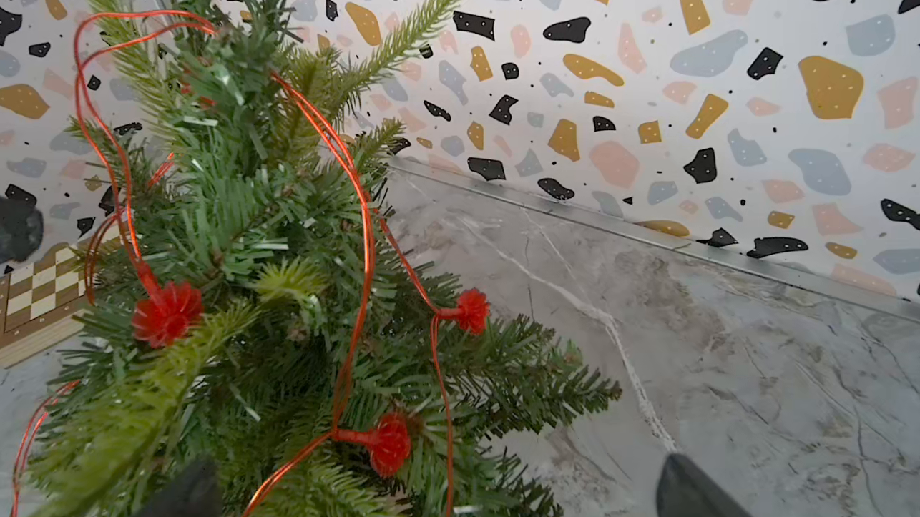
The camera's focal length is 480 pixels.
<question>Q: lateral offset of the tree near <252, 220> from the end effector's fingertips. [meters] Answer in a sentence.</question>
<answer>In the left-right direction, the tree near <252, 220> is displaced from the claw by 0.063 m to the left.</answer>
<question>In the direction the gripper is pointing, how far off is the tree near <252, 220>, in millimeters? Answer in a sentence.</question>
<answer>Moving straight along its axis, the tool tip reaches the level of the tree near <252, 220> after 78 mm.</answer>
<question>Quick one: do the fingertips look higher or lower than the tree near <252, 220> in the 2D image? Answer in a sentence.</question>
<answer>The fingertips are lower in the 2D image.</answer>
